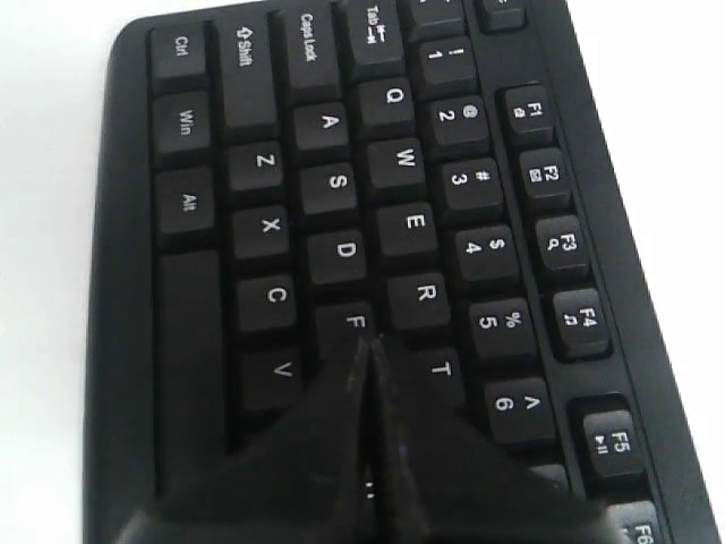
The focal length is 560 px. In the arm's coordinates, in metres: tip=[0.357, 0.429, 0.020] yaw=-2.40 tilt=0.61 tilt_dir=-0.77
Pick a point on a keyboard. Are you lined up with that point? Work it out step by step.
Keyboard: at (368, 169)
Going straight down, the gripper lands at: (369, 404)
Offset right in the picture ~ -0.002 m
Offset up in the picture ~ 0.060 m
Picture right, in the arm's axes = (cos(yaw), sin(yaw)) = (cos(-2.40), sin(-2.40)) = (-0.737, -0.675)
Picture up, in the arm's axes = (-sin(yaw), cos(yaw)) = (0.675, -0.737)
Move = offset right * picture right + offset up * picture up = -0.002 * (-0.737, -0.675) + 0.060 * (0.675, -0.737) = (0.042, -0.043) m
New position = tip + move = (0.357, 0.429) + (0.042, -0.043) = (0.399, 0.386) m
Length of the move = sqrt(0.042**2 + (-0.043)**2) = 0.060 m
Lined up (within 0.02 m)? 0.060 >= 0.02, so no
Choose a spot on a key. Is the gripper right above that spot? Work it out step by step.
Key: at (182, 133)
Going straight down, the gripper lands at: (369, 404)
Offset right in the picture ~ -0.053 m
Offset up in the picture ~ 0.072 m
Picture right, in the arm's axes = (cos(yaw), sin(yaw)) = (cos(-2.40), sin(-2.40)) = (-0.737, -0.675)
Picture up, in the arm's axes = (-sin(yaw), cos(yaw)) = (0.675, -0.737)
Move = offset right * picture right + offset up * picture up = -0.053 * (-0.737, -0.675) + 0.072 * (0.675, -0.737) = (0.088, -0.017) m
New position = tip + move = (0.357, 0.429) + (0.088, -0.017) = (0.445, 0.412) m
Length of the move = sqrt(0.088**2 + (-0.017)**2) = 0.090 m
Lined up (within 0.02 m)? 0.090 >= 0.02, so no
